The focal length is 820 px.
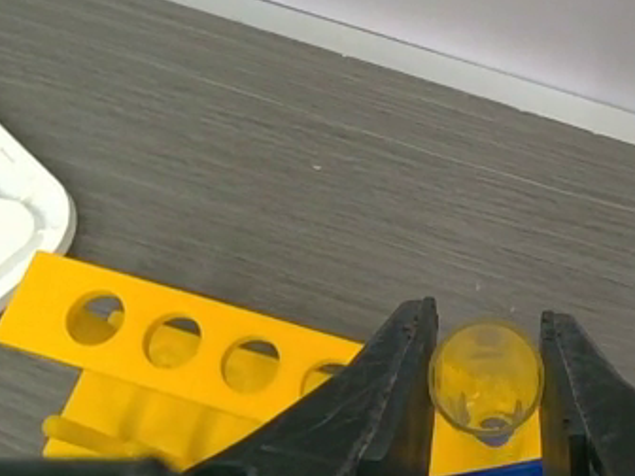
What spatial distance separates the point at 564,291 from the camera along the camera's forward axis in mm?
400

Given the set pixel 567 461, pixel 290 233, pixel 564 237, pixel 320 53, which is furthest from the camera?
pixel 320 53

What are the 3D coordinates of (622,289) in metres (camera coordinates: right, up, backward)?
(0.154, -0.027, -0.395)

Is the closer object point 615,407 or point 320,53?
point 615,407

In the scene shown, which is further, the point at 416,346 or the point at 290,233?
the point at 290,233

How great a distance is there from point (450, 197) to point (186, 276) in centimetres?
14.1

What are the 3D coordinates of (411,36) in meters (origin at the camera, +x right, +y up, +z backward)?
(0.055, 0.118, -0.478)

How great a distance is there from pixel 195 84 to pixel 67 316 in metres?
0.186

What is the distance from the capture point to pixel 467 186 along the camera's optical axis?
43.2 cm

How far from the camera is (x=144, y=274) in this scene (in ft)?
1.454

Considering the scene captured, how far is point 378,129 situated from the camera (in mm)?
453

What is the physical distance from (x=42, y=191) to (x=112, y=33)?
10.9 centimetres

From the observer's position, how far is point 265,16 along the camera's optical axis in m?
0.496

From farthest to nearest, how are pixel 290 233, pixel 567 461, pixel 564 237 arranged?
1. pixel 290 233
2. pixel 564 237
3. pixel 567 461

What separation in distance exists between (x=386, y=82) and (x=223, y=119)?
0.091 metres

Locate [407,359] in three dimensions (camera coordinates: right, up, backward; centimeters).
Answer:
(1.2, -1.7, -11.2)

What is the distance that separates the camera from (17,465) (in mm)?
37

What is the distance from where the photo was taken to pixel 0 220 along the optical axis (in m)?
0.459

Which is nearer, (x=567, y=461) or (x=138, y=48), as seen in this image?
(x=567, y=461)

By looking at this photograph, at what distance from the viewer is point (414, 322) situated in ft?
0.430

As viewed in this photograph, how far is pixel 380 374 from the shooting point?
0.351ft

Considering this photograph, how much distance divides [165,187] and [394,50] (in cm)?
14.8

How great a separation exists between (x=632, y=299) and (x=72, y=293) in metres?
0.254
